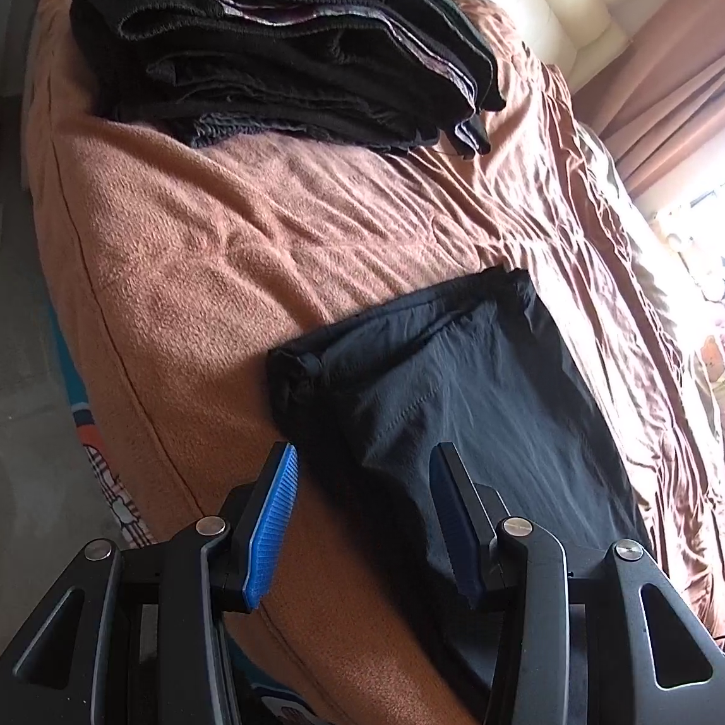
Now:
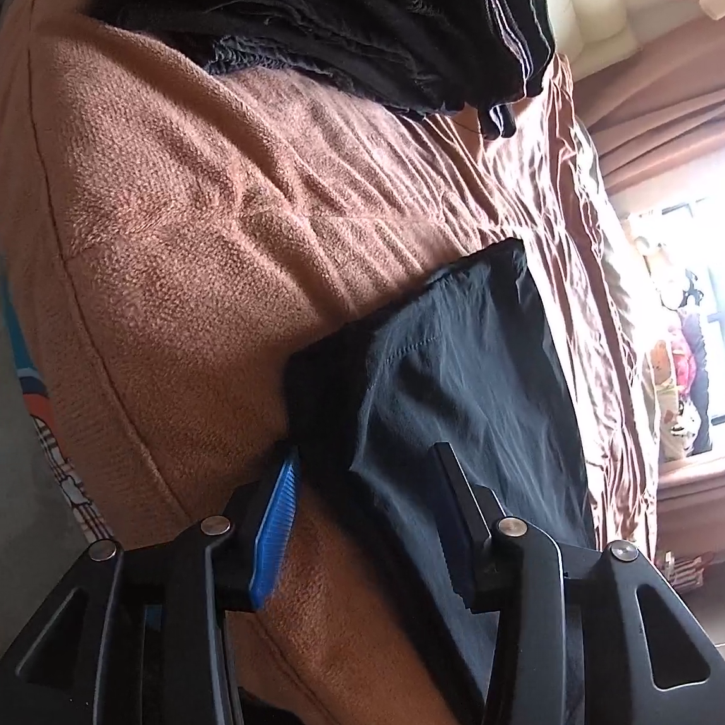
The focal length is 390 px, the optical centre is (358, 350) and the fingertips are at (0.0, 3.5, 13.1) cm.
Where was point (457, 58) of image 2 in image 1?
[402, 92]
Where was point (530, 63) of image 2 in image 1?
[470, 79]
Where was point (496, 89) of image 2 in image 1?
[450, 110]
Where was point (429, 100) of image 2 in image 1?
[400, 134]
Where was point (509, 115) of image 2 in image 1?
[478, 132]
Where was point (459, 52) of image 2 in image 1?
[401, 86]
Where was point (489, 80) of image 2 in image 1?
[439, 104]
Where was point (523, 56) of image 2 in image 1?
[458, 74]
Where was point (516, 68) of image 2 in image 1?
[454, 87]
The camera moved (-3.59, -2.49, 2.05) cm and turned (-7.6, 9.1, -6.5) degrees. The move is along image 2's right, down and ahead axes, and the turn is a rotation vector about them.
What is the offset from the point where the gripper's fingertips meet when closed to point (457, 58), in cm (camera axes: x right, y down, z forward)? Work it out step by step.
In image 1: (402, 92)
Lens distortion: too large to triangulate
Depth ≈ 15.4 cm
Right of the camera ≈ 5.1 cm
Down from the camera ≈ -15.0 cm
Offset = (right, down, depth) - fingertips = (5.1, -15.0, 15.4) - (0.0, 3.5, 13.1) = (5.1, -18.5, 2.3) cm
Between the fingers? no
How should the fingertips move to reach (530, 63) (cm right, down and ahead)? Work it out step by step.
In image 1: (470, 79)
Lens distortion: too large to triangulate
Depth ≈ 15.8 cm
Right of the camera ≈ 9.6 cm
Down from the camera ≈ -16.1 cm
Offset = (right, down, depth) - fingertips = (9.6, -16.1, 15.8) - (0.0, 3.5, 13.1) = (9.6, -19.6, 2.7) cm
Between the fingers? no
